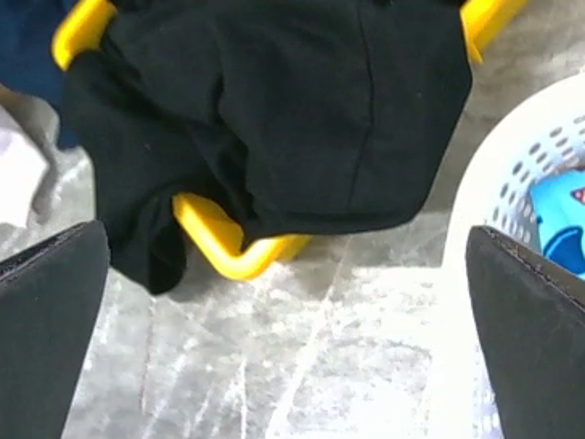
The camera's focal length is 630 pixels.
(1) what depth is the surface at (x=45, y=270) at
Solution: 12.0 cm
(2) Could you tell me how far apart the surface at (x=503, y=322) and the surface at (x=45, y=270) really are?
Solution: 8.8 cm
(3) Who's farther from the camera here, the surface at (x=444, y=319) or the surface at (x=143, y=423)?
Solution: the surface at (x=143, y=423)
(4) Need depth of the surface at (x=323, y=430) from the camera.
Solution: 38.1 cm
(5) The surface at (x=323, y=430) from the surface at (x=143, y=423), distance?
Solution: 13.2 cm
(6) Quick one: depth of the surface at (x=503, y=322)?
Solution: 12.4 cm
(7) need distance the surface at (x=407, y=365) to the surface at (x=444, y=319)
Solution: 9.9 cm
